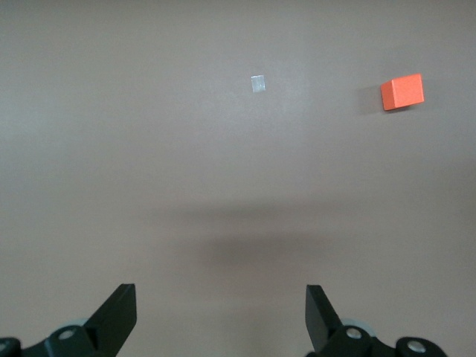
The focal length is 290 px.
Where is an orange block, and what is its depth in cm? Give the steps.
Location: (402, 91)
Edge pixels: (399, 78), (405, 105)
Span in the image = sqrt((405 - 399)**2 + (105 - 78)**2) = 28 px
Physical span ~ 4.9 cm
Distance from the camera = focal length * physical span / span in the image = 290 * 4.9 / 28 = 50.8 cm
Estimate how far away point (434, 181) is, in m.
0.549
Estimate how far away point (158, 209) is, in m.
0.595
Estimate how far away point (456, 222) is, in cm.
55.7
